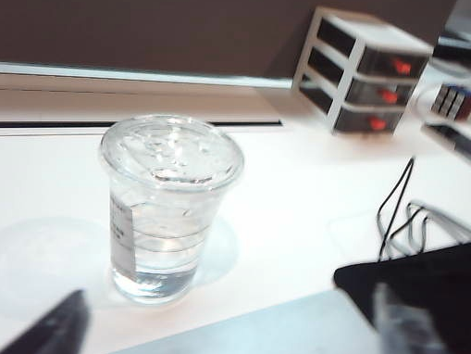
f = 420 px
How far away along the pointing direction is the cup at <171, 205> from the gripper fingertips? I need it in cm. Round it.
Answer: 14 cm.
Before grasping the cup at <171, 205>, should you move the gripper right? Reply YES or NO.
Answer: NO.
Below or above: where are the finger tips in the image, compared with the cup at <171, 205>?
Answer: Below.
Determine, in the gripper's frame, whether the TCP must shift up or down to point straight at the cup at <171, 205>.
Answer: Down.
